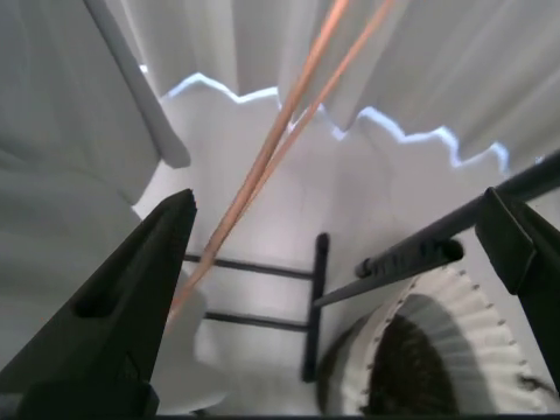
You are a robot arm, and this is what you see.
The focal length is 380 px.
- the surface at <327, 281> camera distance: 106.1 centimetres.
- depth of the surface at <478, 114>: 107.7 centimetres.
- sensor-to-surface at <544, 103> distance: 95.1 centimetres.
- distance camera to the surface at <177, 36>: 101.4 centimetres.
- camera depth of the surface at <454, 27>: 81.4 centimetres.
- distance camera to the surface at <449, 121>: 114.9 centimetres.
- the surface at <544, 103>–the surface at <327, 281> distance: 76.3 centimetres.
